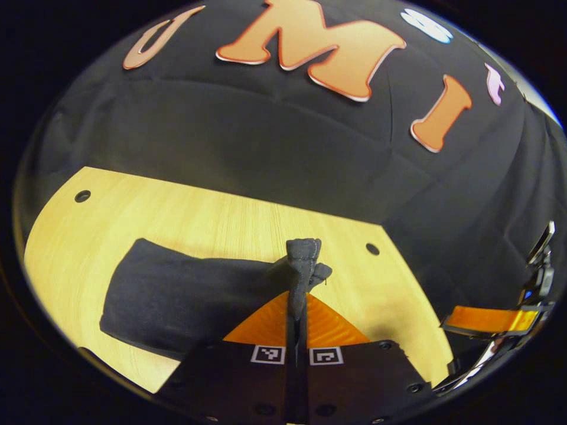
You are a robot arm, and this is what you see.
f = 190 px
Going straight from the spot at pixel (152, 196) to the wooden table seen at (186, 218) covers 10.5 cm.
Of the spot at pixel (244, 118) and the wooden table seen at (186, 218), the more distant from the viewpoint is the wooden table seen at (186, 218).
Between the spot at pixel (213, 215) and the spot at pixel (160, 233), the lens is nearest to the spot at pixel (160, 233).
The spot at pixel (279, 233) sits 37.8 cm from the camera.
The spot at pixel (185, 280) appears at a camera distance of 21.3 cm.
